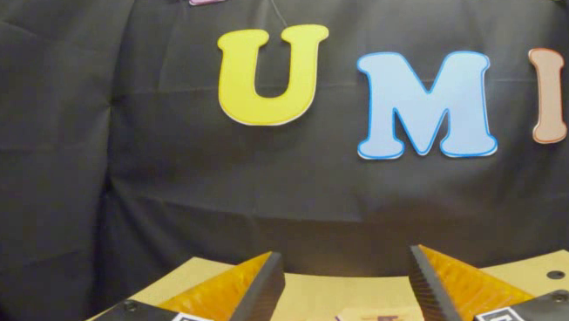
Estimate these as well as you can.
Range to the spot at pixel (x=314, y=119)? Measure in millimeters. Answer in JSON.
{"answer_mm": 529}
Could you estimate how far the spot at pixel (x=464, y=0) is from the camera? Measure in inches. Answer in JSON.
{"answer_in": 16.3}
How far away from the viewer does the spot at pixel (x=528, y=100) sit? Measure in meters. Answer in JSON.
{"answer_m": 0.392}
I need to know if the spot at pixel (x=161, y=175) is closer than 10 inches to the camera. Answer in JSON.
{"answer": false}
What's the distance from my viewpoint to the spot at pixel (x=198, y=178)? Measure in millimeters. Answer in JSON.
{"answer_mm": 590}
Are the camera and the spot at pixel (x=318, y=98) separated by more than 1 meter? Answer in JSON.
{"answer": false}
